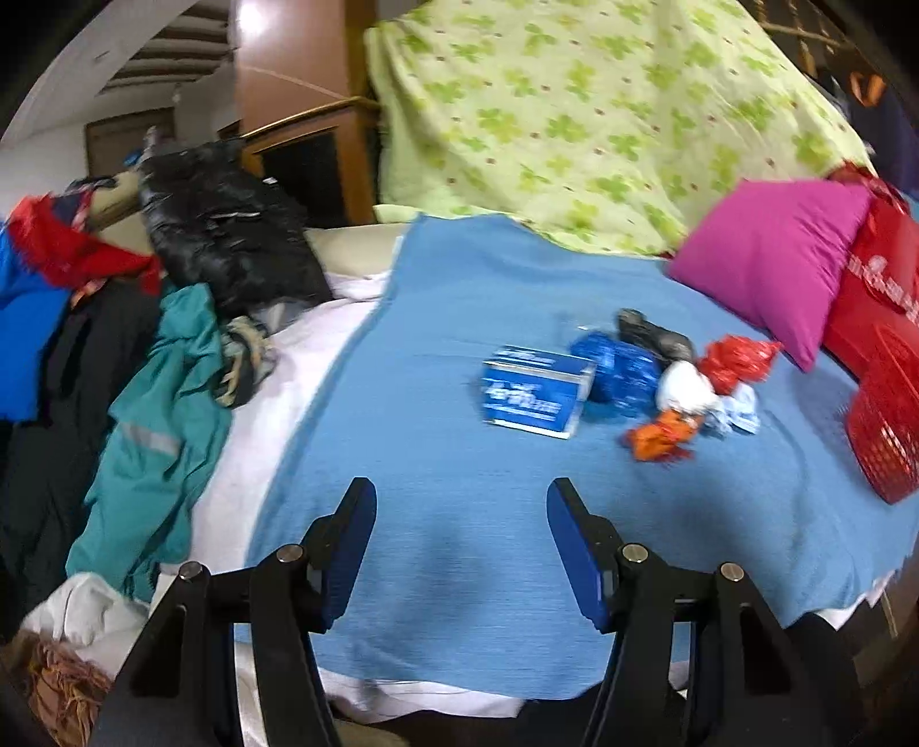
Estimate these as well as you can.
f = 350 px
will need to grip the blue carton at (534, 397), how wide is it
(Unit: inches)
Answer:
3.8 inches
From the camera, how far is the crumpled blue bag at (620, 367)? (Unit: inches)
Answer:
12.2 inches
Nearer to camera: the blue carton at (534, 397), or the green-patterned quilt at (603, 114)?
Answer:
The blue carton
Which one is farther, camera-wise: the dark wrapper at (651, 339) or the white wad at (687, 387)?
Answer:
The dark wrapper
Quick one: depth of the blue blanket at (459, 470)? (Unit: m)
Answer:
0.290 metres
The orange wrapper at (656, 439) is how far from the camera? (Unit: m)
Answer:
0.266 metres
